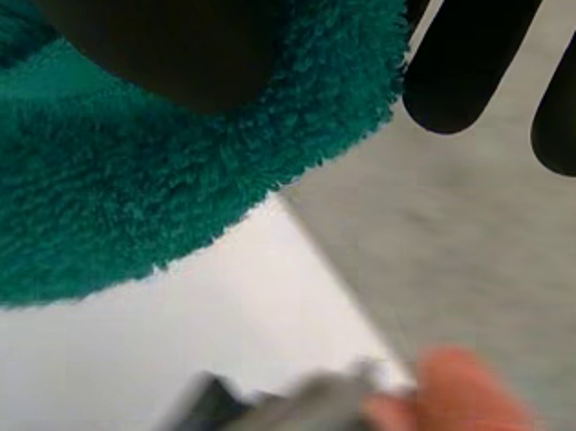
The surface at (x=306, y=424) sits 41.5 cm from the camera.
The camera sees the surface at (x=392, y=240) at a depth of 72.1 cm.
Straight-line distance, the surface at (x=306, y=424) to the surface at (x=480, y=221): 33.8 cm.
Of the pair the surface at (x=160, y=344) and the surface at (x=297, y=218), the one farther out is the surface at (x=297, y=218).
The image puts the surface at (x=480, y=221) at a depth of 68.3 cm.
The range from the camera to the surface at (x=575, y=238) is 65.4 cm.
